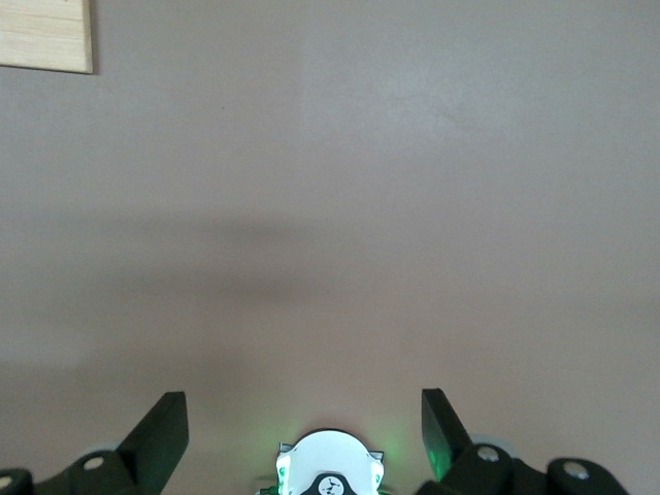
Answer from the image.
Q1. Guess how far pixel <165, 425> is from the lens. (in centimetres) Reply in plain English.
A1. The range from the camera to pixel <165, 425> is 13.0 cm.

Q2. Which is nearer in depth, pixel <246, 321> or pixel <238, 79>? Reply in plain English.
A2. Of the two, pixel <246, 321> and pixel <238, 79>, the one nearest the camera is pixel <238, 79>.

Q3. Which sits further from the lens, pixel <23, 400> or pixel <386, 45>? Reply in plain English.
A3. Of pixel <386, 45> and pixel <23, 400>, the more remote from the camera is pixel <23, 400>.

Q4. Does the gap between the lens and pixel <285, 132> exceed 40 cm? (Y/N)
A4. Y

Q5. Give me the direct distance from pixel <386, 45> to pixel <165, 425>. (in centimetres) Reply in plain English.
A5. The actual distance between pixel <386, 45> and pixel <165, 425> is close to 55.7 cm.

